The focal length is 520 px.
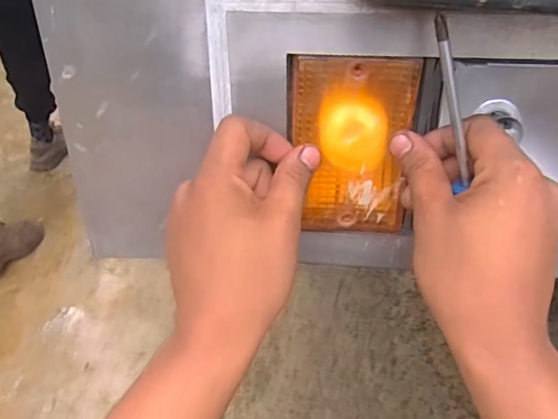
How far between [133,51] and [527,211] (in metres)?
0.23

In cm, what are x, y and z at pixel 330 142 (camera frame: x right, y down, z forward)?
(3.3, -4.3, 33.3)

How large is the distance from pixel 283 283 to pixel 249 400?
82.6cm

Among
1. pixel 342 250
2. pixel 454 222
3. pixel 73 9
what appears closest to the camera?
pixel 454 222

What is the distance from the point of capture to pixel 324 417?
3.335ft

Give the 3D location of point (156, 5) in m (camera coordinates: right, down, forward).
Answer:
(-0.070, -0.115, 0.297)

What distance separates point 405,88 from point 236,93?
0.10 metres

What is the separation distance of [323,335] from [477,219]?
3.162 feet

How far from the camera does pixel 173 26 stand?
303 millimetres

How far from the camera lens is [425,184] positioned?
29.5cm

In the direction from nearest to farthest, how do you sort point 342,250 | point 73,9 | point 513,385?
point 513,385 → point 73,9 → point 342,250

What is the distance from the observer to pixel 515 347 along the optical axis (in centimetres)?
25.1

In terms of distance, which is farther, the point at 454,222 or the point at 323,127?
the point at 323,127

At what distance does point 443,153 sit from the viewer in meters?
0.31

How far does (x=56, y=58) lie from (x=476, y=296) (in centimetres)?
27.3

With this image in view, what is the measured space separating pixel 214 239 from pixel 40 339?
105.7 cm

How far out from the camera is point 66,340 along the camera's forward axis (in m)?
1.17

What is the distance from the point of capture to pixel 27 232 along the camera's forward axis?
4.629 ft

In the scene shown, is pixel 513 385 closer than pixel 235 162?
Yes

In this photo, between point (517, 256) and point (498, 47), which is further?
point (498, 47)

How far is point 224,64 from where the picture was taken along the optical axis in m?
0.32

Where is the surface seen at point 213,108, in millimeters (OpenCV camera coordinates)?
(-41, -63, 330)

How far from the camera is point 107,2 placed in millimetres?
297
